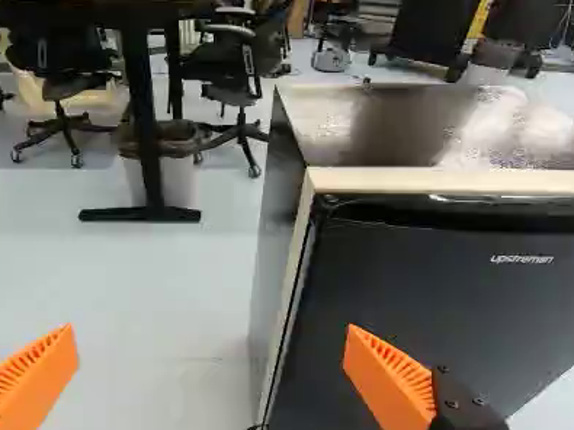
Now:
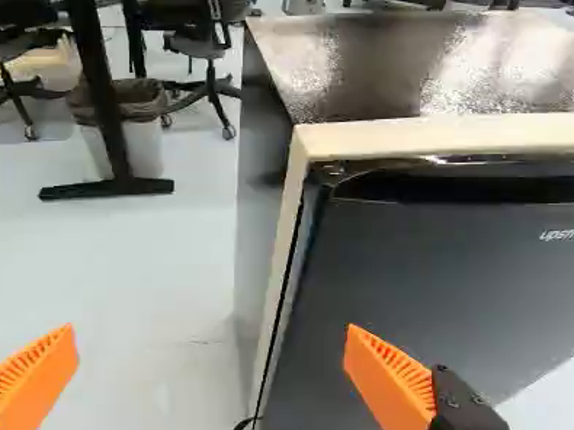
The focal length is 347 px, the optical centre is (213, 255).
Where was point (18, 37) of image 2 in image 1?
[75, 79]
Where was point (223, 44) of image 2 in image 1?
[254, 95]
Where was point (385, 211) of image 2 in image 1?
[375, 231]
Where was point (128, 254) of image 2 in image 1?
[155, 275]
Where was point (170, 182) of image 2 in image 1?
[198, 212]
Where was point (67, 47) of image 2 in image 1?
[114, 88]
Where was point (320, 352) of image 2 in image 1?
[325, 355]
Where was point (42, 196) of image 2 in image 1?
[82, 218]
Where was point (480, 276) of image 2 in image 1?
[456, 293]
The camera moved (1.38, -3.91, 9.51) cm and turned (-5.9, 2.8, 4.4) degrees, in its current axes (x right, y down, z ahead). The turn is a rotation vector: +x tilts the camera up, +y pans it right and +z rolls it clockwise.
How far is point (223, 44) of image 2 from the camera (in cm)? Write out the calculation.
Same point in image 1: (254, 95)
Lens distortion: small
With the camera's turn undone = (254, 95) rotated by (5.9, -2.8, -4.4) degrees = (224, 48)
Parallax in y = 48 - 44 = 4 px, too small to triangulate
Depth ~ 151.9 cm
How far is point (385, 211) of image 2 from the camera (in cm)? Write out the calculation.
Same point in image 1: (375, 231)
Lens distortion: small
With the camera's turn undone = (375, 231) rotated by (5.9, -2.8, -4.4) degrees = (353, 184)
Parallax in x = 353 - 385 = -32 px
Pixels from centre = 353 - 213 = 140 px
Depth = (focal length * move right - pixels from centre * move ahead) / parallax = (347 * 1.38 - 140 * 9.51) / (-32) = (478.86 - 1331.4) / (-32) = -852.54 / (-32) = 26.6 cm
